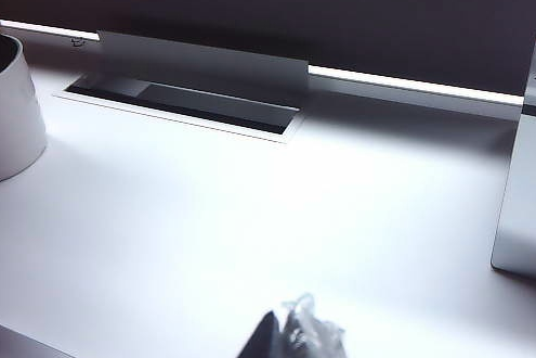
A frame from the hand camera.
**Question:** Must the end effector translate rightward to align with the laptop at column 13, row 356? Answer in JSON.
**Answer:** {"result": false}

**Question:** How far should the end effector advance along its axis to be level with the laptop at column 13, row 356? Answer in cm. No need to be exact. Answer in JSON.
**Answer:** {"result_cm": 18}

